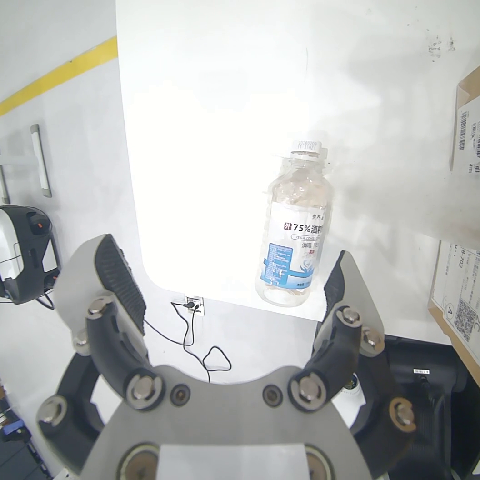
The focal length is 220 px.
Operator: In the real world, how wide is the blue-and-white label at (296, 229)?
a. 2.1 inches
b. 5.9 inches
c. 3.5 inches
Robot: a
